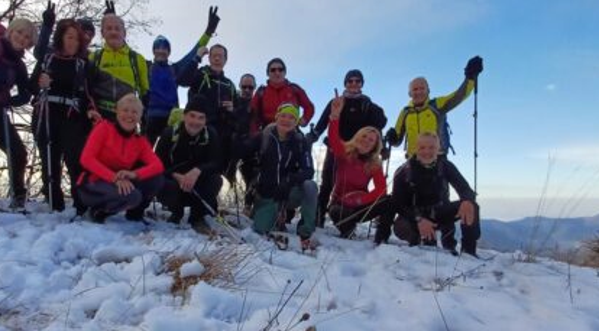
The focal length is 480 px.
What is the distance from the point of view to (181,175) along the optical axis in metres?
5.06

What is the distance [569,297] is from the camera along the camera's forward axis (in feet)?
10.4

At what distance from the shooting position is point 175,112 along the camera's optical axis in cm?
562

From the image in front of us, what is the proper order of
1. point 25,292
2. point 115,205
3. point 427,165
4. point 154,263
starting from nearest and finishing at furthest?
1. point 25,292
2. point 154,263
3. point 115,205
4. point 427,165

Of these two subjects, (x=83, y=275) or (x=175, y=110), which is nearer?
(x=83, y=275)

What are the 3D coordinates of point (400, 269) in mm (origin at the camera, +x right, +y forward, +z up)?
(734, 3612, -777)

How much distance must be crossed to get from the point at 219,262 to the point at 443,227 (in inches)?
120

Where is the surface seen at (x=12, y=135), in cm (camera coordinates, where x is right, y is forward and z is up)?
(-300, 469, 32)

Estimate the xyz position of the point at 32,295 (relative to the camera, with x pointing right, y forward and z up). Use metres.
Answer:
(-1.48, 2.46, -0.72)

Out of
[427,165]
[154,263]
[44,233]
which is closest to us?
[154,263]

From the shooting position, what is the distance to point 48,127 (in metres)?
4.91

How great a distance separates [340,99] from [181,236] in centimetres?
328

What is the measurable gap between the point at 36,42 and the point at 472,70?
5726 millimetres

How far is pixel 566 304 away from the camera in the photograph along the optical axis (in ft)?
9.82

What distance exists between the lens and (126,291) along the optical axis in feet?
8.45

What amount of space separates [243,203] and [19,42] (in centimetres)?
335

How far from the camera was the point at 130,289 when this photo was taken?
2608 mm

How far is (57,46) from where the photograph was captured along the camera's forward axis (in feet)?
16.6

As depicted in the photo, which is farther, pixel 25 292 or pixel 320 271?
pixel 320 271

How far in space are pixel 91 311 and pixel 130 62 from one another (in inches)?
144

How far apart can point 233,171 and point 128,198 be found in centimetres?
178

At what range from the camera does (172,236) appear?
13.8 feet

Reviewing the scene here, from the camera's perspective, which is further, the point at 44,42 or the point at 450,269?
the point at 44,42
